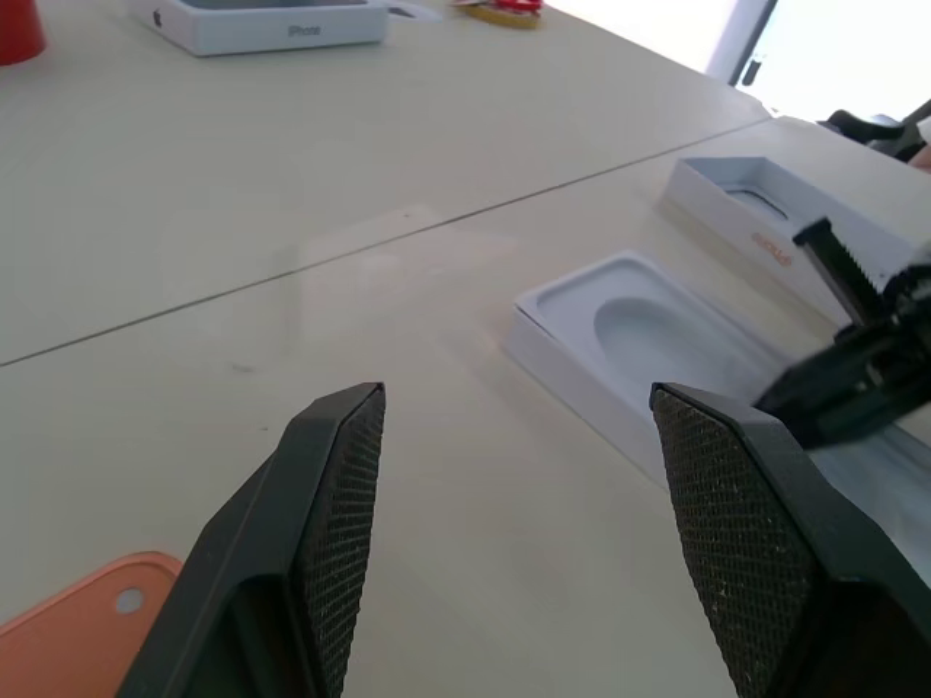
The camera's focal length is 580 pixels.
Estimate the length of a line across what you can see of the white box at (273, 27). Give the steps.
Physical size ≈ 19.3 cm
Edge pixels: (150, 27), (386, 27)
Size in the image = 386 − 150 = 236 px
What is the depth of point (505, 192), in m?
0.355
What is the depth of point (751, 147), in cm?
55.2
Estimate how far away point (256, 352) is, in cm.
21.5
